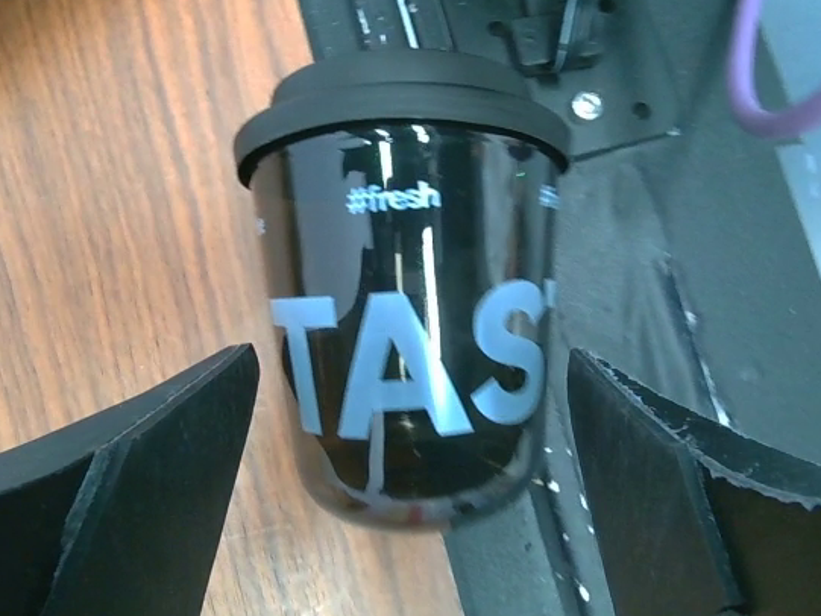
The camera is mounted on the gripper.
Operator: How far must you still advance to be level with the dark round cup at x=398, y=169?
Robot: 0.015 m.
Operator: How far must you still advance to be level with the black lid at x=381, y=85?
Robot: 0.028 m.
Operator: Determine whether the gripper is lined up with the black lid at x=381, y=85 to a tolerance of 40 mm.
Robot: Nope.
